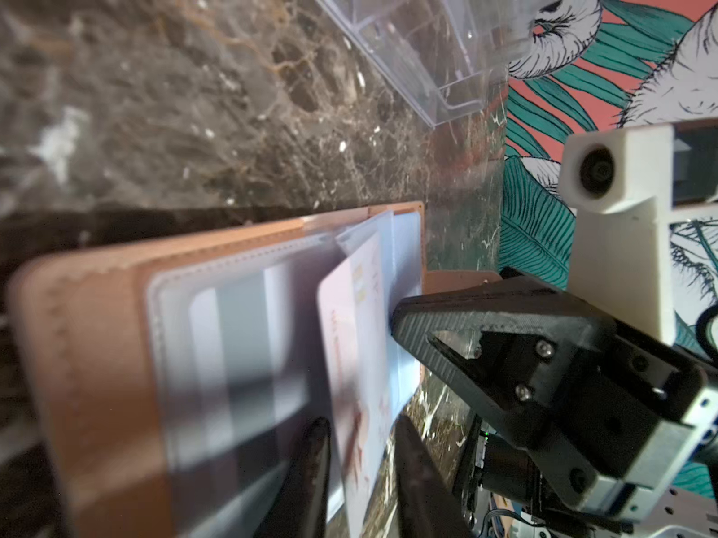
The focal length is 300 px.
**Question:** Along the viewing direction, how far away is the spot at pixel (634, 424)? Use a full sentence.
**Answer:** Measured from the camera, the spot at pixel (634, 424) is 113 mm away.

**Question:** Along the viewing direction, how far away is the grey-banded card seen at (240, 354)? Use a full sentence.
**Answer:** Measured from the camera, the grey-banded card seen at (240, 354) is 67 mm away.

**Question:** Along the viewing direction, how far away is the spot at pixel (278, 423)? Use a full sentence.
**Answer:** Measured from the camera, the spot at pixel (278, 423) is 80 mm away.

**Question:** Along the viewing direction, how far away is the spot at pixel (305, 393)? Use a full sentence.
**Answer:** Measured from the camera, the spot at pixel (305, 393) is 88 mm away.

**Question:** Along the viewing direction, how far away is the spot at pixel (363, 106)? Use a full sentence.
**Answer:** Measured from the camera, the spot at pixel (363, 106) is 120 mm away.

**Question:** Along the viewing direction, how far away is the spot at pixel (579, 281)? Use a full sentence.
**Answer:** Measured from the camera, the spot at pixel (579, 281) is 159 mm away.

